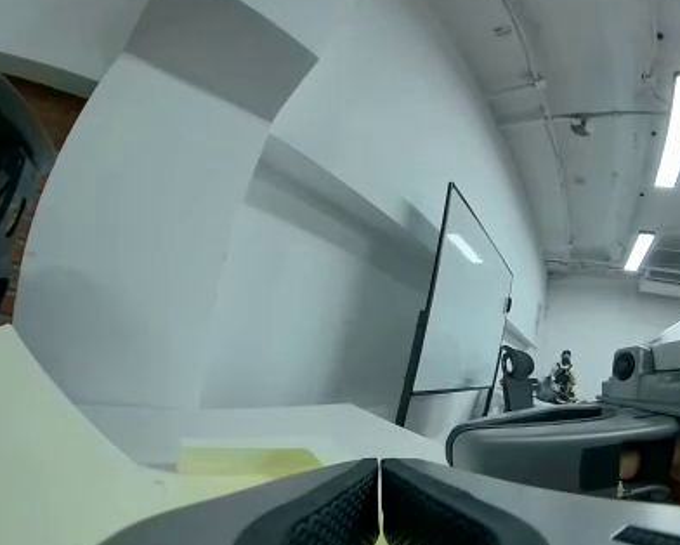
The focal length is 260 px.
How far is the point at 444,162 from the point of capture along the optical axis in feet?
4.348

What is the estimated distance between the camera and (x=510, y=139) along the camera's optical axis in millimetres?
2151

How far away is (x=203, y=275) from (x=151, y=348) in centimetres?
18.7

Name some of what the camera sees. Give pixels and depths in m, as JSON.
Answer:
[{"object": "pocket", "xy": [254, 462], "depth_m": 0.310}, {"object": "whiteboard", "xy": [469, 309], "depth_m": 1.181}]

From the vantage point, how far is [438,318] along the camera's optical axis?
97.0cm

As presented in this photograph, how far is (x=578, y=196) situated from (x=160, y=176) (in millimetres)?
3907

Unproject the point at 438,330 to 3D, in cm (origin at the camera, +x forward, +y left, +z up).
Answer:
(97.3, -39.0, -22.4)

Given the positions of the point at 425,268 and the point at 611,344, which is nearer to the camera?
the point at 425,268

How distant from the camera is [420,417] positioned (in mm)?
1429

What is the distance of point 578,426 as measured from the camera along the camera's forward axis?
0.232 feet

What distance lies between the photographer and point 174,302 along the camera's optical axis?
20.07 inches

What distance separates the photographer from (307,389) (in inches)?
35.84

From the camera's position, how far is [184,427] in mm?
414

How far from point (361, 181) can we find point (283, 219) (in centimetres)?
29.2

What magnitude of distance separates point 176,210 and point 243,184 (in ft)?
0.545

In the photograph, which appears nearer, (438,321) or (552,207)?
(438,321)

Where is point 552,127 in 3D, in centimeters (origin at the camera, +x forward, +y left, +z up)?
(169.7, -167.1, 130.6)

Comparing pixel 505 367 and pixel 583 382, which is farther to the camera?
pixel 583 382
